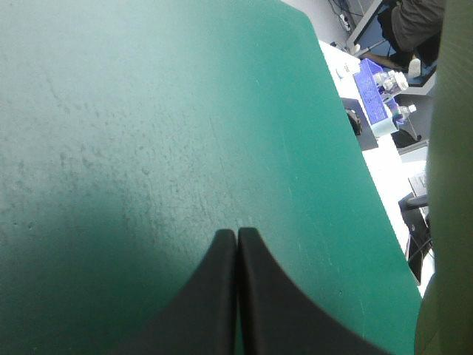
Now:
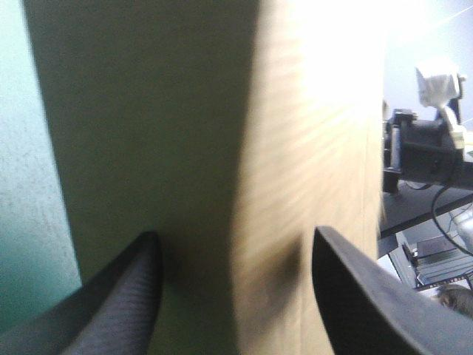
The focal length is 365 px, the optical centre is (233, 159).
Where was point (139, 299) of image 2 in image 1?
on the gripper
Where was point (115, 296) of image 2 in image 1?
on the gripper
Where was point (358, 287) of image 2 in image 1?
on the gripper
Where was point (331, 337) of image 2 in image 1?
on the gripper
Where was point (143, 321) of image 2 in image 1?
on the gripper
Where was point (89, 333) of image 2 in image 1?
on the gripper
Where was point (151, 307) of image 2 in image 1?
on the gripper
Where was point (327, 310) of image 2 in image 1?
on the gripper
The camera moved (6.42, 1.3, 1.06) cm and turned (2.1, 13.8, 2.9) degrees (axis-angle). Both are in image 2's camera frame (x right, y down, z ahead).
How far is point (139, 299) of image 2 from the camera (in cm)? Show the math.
Same point in image 1: it moves with the camera, so can't triangulate
Depth ≈ 9.4 cm
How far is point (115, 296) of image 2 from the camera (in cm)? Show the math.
Same point in image 1: it moves with the camera, so can't triangulate
Depth ≈ 7.9 cm
